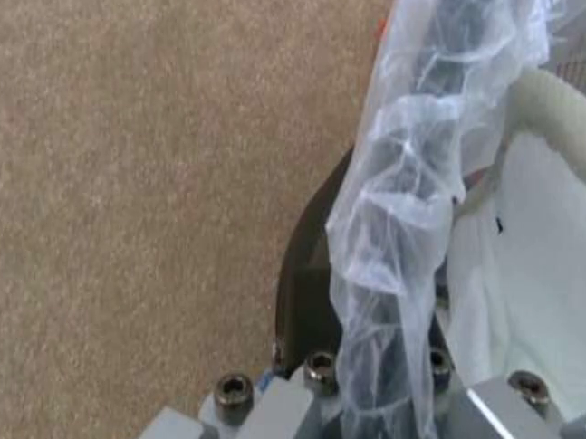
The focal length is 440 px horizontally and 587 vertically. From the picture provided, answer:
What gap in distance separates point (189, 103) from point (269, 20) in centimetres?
11.8

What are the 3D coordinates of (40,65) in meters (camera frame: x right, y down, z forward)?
(-0.241, -0.110, 0.433)

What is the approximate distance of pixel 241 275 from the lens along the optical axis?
1.372 feet

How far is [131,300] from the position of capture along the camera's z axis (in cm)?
39.4

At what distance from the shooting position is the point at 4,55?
42.9 centimetres

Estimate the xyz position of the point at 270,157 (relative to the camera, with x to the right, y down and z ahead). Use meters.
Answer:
(-0.023, -0.047, 0.456)

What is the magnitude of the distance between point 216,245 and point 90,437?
6.42 inches

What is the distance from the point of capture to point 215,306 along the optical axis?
406 millimetres

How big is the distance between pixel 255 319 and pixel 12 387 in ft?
0.672

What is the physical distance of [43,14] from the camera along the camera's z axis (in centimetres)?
44.7

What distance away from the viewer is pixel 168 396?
37.9 centimetres

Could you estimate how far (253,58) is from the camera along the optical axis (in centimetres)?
48.2

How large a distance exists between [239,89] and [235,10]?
0.073 m

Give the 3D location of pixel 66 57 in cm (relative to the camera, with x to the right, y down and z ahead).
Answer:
(-21.9, -11.7, 44.1)

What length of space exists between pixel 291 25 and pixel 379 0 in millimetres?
117

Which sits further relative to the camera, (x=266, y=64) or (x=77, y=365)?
(x=266, y=64)

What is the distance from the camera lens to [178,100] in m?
0.452

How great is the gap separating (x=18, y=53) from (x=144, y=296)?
0.706ft

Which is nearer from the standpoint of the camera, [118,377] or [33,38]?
[118,377]

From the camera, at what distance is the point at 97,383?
37.1 cm

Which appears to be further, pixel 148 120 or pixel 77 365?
pixel 148 120
